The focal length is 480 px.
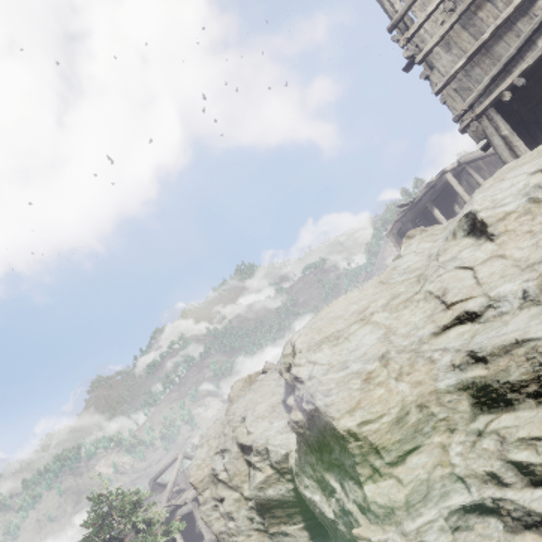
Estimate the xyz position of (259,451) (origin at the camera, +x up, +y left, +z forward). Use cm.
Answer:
(-393, 25, 983)

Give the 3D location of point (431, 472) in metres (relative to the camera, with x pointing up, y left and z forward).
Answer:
(-2.27, -1.79, 5.16)

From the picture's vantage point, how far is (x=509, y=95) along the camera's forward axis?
13.2 metres

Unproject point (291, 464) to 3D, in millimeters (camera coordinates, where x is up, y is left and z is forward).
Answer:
(-3734, -380, 8680)

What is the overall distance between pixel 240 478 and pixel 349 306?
585cm

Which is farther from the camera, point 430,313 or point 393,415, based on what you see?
point 430,313

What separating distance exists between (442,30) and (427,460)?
1244cm

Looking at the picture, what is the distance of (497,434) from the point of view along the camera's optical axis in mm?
4981

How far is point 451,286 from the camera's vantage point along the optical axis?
6206 millimetres

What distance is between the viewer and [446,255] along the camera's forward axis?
6922 mm

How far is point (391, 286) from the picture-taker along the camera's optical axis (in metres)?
7.42

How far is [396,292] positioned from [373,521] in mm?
3208

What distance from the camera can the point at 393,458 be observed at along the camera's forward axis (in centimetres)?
533

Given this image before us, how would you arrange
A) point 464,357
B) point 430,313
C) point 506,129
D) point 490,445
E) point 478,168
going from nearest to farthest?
point 490,445 < point 464,357 < point 430,313 < point 506,129 < point 478,168

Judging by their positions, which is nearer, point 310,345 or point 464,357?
point 464,357

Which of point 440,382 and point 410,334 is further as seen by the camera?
point 410,334

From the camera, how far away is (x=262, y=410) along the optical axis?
415 inches

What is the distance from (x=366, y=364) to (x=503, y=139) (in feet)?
32.3

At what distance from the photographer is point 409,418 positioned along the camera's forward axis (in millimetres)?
5427

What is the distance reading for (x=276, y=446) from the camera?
9.40m

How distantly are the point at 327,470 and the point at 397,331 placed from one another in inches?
86.8

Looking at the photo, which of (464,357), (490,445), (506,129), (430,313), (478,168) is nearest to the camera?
(490,445)

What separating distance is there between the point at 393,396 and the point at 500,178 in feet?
11.6
